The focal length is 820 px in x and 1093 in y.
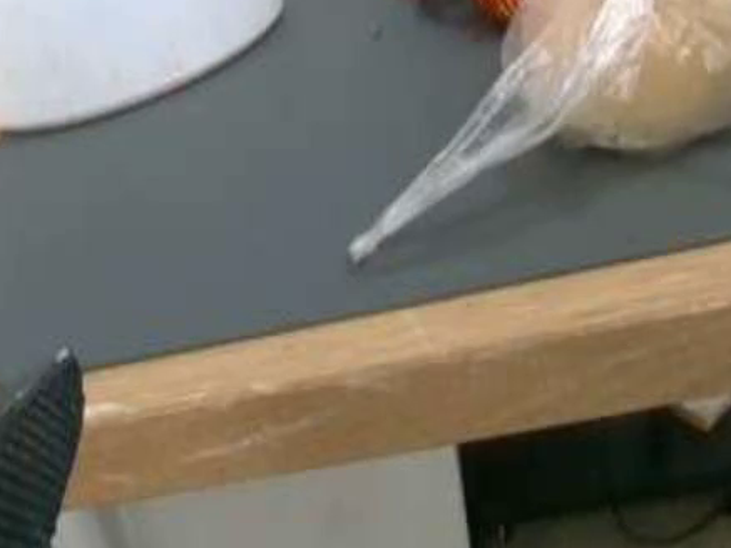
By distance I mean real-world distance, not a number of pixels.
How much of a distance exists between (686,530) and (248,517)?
61.7cm

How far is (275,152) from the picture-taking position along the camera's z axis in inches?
12.92

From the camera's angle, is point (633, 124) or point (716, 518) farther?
point (716, 518)

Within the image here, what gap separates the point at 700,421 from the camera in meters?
1.221

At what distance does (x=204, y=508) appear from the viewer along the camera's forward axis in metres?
1.110

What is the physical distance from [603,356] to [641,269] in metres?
0.023

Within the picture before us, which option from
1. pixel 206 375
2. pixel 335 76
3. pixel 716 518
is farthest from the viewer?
pixel 716 518

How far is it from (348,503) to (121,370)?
2.925ft

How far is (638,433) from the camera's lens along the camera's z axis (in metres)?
1.228

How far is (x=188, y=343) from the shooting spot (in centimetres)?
23.7

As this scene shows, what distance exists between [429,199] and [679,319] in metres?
0.071

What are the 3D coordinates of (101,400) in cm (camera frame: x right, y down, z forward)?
(-7.4, 2.7, 22.6)

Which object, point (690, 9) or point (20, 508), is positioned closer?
point (20, 508)

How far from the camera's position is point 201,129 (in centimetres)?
36.8

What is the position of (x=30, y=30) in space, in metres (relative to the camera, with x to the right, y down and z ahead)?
(-0.161, -0.088, 0.388)

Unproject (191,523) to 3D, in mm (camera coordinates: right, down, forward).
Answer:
(-241, 261, 1122)

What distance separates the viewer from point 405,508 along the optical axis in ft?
3.606

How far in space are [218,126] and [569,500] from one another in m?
0.938

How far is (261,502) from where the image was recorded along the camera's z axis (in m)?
1.102

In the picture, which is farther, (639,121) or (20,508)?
(639,121)

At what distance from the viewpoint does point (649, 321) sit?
20.1cm

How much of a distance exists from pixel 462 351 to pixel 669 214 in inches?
2.72

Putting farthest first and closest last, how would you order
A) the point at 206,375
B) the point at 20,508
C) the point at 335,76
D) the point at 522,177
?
the point at 335,76 > the point at 522,177 > the point at 206,375 > the point at 20,508
